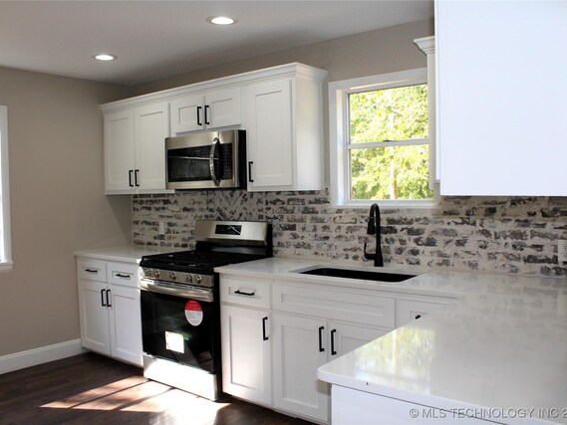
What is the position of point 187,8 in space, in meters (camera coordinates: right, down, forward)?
(-0.52, -1.11, 2.84)

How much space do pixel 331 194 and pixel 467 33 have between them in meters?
2.39

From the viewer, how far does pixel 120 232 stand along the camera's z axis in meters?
4.91

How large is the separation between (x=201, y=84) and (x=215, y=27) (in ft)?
2.18

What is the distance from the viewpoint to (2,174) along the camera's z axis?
13.4 ft

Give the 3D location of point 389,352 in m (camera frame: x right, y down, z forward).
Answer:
(0.30, 0.40, 1.49)

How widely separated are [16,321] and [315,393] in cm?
264

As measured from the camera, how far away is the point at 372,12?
9.82ft

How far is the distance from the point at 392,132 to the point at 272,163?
2.62ft

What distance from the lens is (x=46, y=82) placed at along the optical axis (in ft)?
14.3

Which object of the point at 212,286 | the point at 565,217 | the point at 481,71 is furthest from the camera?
the point at 212,286

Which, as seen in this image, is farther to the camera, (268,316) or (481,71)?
(268,316)

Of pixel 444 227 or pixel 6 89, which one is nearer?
pixel 444 227

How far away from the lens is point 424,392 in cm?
121

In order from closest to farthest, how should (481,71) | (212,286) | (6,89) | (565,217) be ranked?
(481,71) < (565,217) < (212,286) < (6,89)

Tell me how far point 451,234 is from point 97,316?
294 cm

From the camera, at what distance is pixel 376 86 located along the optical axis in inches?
133

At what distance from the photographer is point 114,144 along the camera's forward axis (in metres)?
4.61

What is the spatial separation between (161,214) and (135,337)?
3.96 feet

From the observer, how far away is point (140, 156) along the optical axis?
4369 millimetres

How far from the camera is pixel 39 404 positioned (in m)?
3.43

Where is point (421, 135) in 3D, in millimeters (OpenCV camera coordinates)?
(848, -474, 3250)

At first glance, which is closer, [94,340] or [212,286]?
[212,286]
